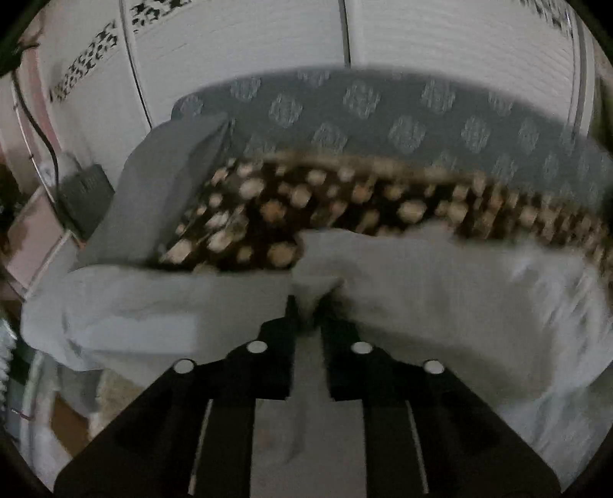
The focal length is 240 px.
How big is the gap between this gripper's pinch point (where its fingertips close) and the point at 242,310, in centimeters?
12.2

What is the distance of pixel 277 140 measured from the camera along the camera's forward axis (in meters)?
0.584

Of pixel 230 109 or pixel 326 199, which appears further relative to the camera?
pixel 230 109

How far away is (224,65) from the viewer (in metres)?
0.634

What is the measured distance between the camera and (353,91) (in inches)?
18.61

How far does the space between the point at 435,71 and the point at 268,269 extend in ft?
2.383

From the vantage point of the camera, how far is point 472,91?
37.4cm

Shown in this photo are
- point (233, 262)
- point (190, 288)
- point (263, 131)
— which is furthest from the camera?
point (263, 131)

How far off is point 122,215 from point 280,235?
1.196 ft

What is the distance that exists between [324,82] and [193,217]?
0.432 meters

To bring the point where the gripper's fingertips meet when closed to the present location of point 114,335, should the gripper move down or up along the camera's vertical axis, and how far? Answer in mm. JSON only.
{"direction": "down", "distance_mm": 71}

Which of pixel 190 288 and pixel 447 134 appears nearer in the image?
pixel 190 288

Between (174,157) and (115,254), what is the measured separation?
22.9cm

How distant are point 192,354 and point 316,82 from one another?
0.591m

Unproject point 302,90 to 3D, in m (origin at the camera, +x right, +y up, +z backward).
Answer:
(-0.016, 0.385, -0.491)

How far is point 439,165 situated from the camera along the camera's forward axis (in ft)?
1.649

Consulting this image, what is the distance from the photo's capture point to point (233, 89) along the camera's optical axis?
498mm

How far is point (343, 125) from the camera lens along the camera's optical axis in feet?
1.730

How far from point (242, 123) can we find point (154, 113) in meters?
0.657

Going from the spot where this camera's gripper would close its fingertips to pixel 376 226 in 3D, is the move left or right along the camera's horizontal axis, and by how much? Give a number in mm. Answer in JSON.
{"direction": "right", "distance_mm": 111}

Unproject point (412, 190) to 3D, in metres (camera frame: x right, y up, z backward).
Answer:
(0.210, 0.115, -0.439)

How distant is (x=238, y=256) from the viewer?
36.2 centimetres

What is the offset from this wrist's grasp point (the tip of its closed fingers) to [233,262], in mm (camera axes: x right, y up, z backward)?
(-118, 11, -225)

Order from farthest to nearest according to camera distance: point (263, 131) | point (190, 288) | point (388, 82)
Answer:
point (263, 131) → point (388, 82) → point (190, 288)

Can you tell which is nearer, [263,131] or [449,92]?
[449,92]

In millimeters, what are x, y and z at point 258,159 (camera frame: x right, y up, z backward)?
(-117, 199, -507)

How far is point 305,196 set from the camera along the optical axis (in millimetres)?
433
